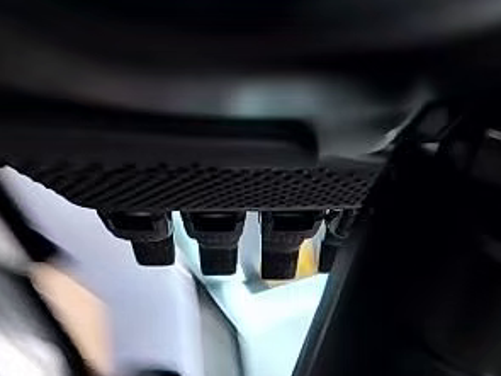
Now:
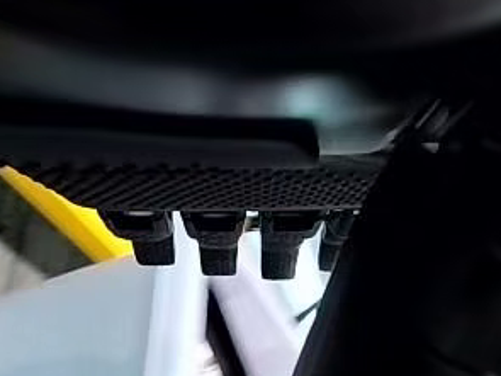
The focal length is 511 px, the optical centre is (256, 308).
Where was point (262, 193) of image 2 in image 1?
on the gripper
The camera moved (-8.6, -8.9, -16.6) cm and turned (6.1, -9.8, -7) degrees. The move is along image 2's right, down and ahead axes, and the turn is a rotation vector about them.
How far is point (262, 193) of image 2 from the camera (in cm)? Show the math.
Same point in image 1: it moves with the camera, so can't triangulate
Estimated depth: about 7.8 cm
